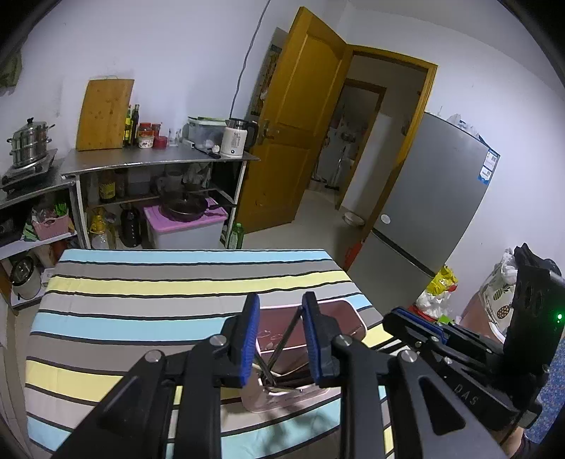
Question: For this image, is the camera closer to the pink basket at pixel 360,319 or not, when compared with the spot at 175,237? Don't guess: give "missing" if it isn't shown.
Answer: yes

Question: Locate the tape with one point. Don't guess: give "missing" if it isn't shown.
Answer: missing

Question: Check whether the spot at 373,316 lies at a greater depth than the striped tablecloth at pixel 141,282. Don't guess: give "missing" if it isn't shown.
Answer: yes

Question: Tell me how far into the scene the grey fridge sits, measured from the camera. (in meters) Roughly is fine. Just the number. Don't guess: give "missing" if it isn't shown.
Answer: 0.91

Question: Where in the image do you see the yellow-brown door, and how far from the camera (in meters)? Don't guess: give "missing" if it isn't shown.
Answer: 300,123, 1.57 m

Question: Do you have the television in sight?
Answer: no

